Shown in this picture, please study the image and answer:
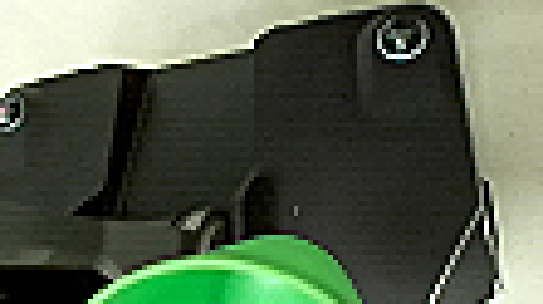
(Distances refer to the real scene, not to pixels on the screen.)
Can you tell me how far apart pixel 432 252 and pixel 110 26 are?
35.53 inches

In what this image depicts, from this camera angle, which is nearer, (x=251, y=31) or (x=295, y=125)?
(x=295, y=125)

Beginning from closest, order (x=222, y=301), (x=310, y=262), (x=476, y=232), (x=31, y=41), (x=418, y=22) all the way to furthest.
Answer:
(x=310, y=262) < (x=222, y=301) < (x=476, y=232) < (x=418, y=22) < (x=31, y=41)

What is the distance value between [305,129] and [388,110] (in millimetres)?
89

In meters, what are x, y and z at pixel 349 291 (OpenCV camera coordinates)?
(0.028, 0.051, 0.156)

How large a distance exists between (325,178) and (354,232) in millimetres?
63

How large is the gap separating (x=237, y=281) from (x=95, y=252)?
18.3 cm

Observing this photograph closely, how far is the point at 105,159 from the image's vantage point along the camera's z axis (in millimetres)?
564

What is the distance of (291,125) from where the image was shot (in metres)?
0.479

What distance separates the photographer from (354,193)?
16.82 inches

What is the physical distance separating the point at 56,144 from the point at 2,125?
101 millimetres

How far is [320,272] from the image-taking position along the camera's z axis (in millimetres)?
156

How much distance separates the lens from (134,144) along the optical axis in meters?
0.597

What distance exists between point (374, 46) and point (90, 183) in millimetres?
375

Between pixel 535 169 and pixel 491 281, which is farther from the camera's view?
pixel 535 169

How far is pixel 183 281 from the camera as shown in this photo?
17.0 cm

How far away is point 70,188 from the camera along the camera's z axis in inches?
22.36

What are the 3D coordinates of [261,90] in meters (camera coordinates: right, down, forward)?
(-0.010, -0.069, 0.507)

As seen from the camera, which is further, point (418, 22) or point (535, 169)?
point (535, 169)

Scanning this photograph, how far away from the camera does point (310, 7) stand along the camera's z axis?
848 millimetres

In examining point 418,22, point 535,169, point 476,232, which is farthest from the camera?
point 535,169

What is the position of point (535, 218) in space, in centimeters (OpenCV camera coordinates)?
(38.3, 9.6, 61.2)

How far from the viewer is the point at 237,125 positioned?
0.545m
